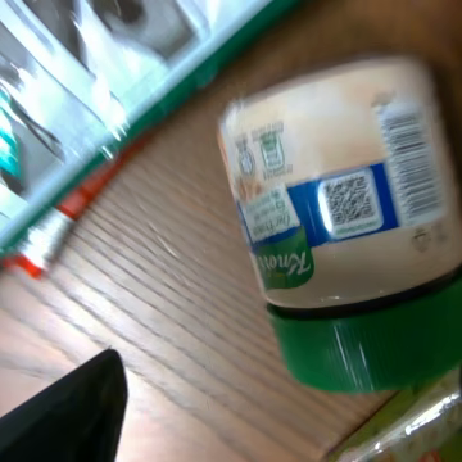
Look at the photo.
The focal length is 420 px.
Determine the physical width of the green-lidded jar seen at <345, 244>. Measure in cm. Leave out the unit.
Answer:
5.8
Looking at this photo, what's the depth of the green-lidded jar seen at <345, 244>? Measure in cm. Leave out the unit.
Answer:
10.3
